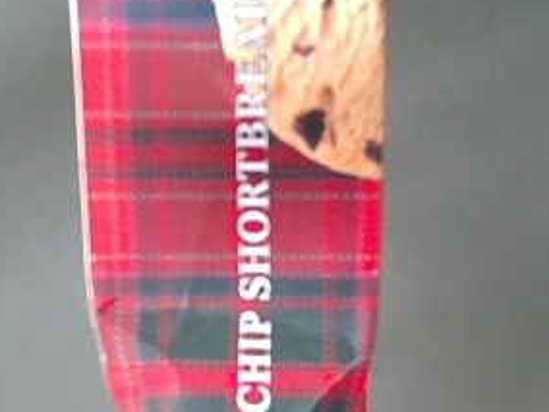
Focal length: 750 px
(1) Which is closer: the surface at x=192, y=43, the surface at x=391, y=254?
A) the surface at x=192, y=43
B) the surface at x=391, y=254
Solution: A
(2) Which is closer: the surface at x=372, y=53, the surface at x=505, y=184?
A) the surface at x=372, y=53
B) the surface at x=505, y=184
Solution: A
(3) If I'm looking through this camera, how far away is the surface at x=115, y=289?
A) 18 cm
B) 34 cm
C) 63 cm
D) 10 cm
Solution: D
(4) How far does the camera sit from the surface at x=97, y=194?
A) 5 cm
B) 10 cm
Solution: B
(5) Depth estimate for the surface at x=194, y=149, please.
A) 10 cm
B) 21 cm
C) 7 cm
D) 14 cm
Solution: A
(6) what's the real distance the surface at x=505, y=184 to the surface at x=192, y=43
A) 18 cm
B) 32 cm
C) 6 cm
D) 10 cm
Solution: B
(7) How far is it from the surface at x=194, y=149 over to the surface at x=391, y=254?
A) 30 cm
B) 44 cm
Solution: A
